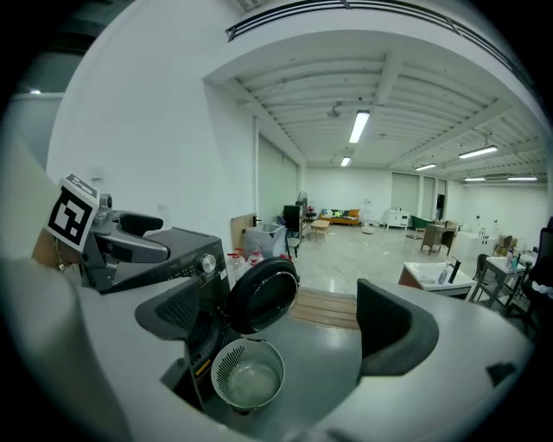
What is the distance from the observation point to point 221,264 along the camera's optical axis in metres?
0.492

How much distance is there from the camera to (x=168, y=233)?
0.522m

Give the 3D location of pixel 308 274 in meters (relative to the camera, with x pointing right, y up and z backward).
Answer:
(0.516, -0.926, -2.023)

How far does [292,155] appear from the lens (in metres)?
4.042

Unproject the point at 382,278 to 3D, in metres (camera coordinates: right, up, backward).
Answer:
(1.716, -0.981, -1.662)

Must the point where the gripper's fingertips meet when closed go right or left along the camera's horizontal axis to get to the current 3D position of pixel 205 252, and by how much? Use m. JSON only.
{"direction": "left", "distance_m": 0.243}

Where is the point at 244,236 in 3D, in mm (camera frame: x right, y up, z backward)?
(-468, -263, -1866)

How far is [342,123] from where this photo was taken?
84.85 inches

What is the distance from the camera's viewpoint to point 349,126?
219.4cm

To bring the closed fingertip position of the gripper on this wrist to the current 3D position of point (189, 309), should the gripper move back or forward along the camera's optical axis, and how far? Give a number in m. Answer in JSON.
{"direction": "back", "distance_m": 0.048}

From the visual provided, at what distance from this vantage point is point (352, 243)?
3.278 meters

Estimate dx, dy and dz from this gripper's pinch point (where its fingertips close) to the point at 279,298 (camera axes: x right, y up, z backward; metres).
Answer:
(0.022, -0.404, -0.566)

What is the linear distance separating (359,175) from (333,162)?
1.285 m

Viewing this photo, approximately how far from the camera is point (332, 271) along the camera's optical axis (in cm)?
205.0

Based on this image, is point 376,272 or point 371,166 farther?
point 371,166

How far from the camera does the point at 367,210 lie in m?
4.750

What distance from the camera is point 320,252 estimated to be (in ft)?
9.364

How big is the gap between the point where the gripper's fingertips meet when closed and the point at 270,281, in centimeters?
53.1

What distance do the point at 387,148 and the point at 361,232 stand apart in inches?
111.04

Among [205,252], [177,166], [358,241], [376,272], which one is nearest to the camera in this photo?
[205,252]

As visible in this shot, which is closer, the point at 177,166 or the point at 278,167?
the point at 177,166

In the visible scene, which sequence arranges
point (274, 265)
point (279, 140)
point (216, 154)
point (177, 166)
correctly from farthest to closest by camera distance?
point (279, 140) → point (216, 154) → point (177, 166) → point (274, 265)

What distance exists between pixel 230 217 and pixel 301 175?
4.213 m

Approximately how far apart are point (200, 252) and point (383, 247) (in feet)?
12.988

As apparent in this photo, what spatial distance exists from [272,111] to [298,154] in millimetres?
2301

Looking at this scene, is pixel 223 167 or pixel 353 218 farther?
pixel 353 218

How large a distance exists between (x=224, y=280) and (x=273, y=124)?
9.430 feet
